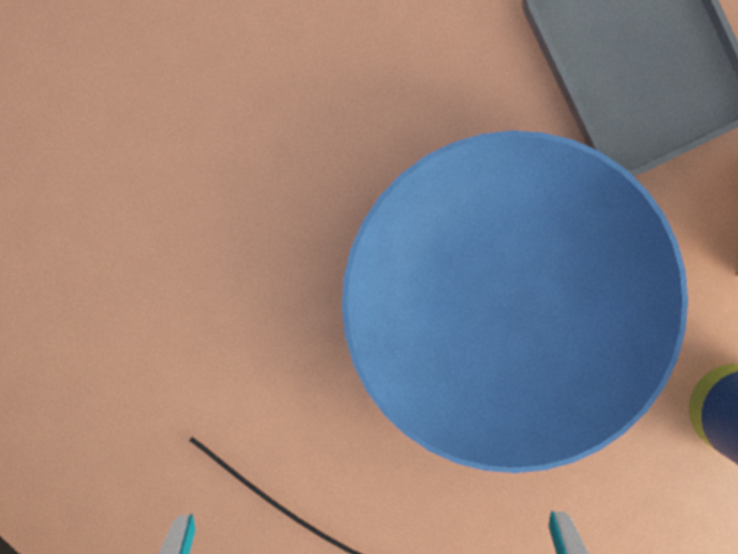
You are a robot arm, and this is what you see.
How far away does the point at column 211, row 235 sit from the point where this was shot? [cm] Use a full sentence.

The distance from the camera to the point at column 211, row 235 is 39.4 cm.

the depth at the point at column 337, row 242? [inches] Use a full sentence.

From the lens, the point at column 337, row 242 is about 15.5 in away.

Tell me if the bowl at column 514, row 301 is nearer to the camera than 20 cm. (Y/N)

N.

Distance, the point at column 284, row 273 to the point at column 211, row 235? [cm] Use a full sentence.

Between the point at column 284, row 273 and the point at column 211, row 235, the distance is 5.0 cm.

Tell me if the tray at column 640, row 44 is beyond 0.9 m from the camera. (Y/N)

N.

